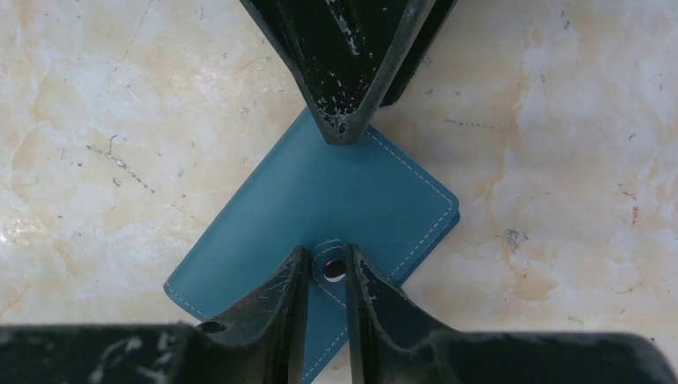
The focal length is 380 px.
[request] What's the depth of the point at 622,263 in this frame?
[a] 30 centimeters
[b] 17 centimeters
[c] 10 centimeters
[reply] [b] 17 centimeters
[request] Report the depth value at the point at 595,203.
[a] 26 centimeters
[b] 17 centimeters
[reply] [b] 17 centimeters
[request] Give me the depth of the point at 456,256.
[a] 17 centimeters
[b] 10 centimeters
[c] 29 centimeters
[d] 6 centimeters
[reply] [a] 17 centimeters
[request] How far away from the viewer does the point at 143,144 sit?
[a] 8 centimeters
[b] 16 centimeters
[reply] [b] 16 centimeters
